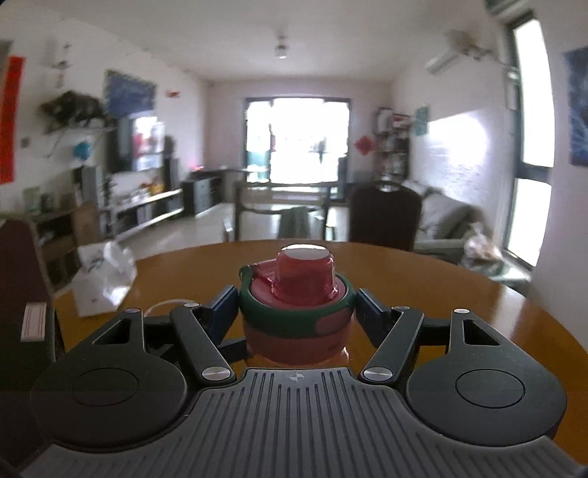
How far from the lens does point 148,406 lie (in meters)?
0.043

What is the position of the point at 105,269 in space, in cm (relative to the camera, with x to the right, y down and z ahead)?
(-33.7, 5.1, 37.0)

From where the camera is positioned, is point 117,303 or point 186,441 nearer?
point 186,441

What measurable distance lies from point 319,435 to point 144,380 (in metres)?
0.042

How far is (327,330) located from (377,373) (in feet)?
0.171

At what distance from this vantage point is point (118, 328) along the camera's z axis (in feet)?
0.235

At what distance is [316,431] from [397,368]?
0.093ft

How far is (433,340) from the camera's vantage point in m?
0.083

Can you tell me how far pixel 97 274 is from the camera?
35.8 cm

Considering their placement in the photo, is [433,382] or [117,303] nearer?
[433,382]

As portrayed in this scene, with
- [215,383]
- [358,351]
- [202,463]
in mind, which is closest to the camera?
[202,463]

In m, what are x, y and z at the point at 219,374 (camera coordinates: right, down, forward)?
(-0.020, 0.033, 0.058)

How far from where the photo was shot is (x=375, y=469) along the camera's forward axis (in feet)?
0.114

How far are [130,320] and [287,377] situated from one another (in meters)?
0.057

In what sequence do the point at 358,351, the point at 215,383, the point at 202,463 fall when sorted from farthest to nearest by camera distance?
the point at 358,351 > the point at 215,383 > the point at 202,463

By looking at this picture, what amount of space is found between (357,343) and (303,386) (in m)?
0.330

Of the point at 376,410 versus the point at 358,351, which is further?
the point at 358,351

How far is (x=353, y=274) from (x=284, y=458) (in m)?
0.569

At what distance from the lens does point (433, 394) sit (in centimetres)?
4.9

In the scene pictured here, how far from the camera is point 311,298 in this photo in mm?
112

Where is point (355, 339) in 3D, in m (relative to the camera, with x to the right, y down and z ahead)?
(0.074, 0.143, 0.368)

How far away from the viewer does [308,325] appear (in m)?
0.108

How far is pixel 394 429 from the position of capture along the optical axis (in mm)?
43
